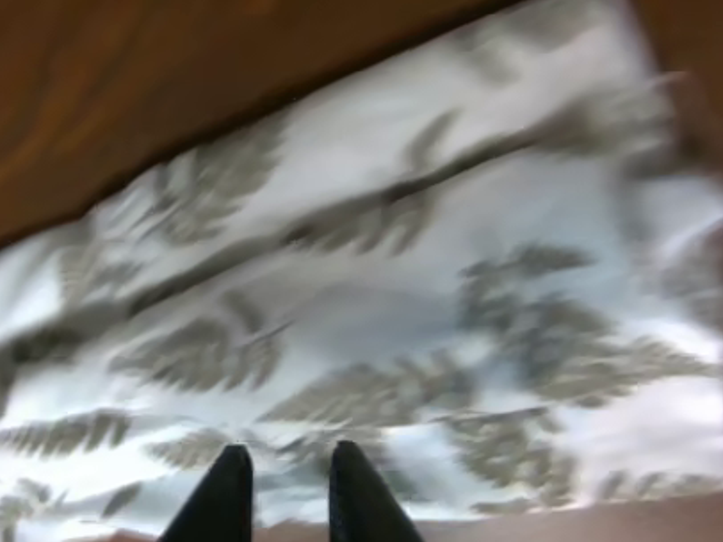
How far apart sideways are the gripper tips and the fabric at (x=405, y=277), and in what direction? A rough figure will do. Right: 5 cm.
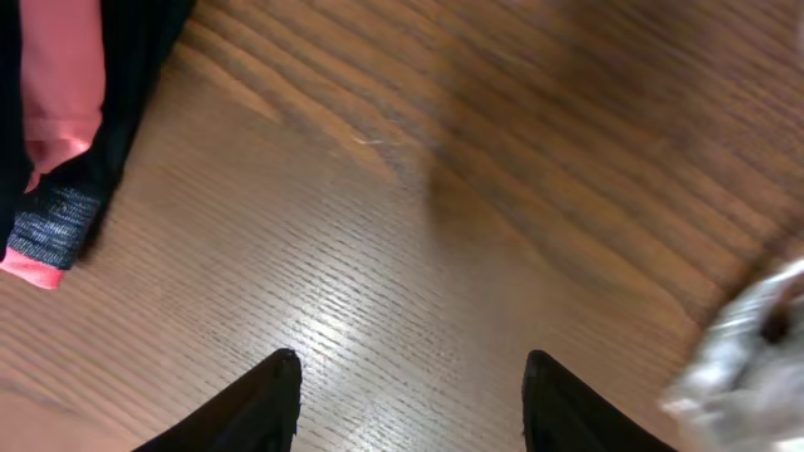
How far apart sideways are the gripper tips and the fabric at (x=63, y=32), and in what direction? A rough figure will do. Left: 12 cm.
